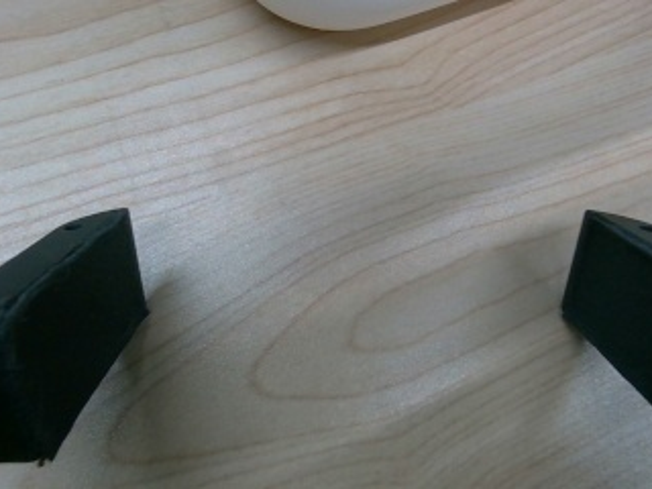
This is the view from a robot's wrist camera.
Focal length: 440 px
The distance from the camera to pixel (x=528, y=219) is 10.9 centimeters.
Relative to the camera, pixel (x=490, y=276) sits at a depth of 10.3 centimeters.
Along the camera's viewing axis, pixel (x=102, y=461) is 8.9 centimeters out.
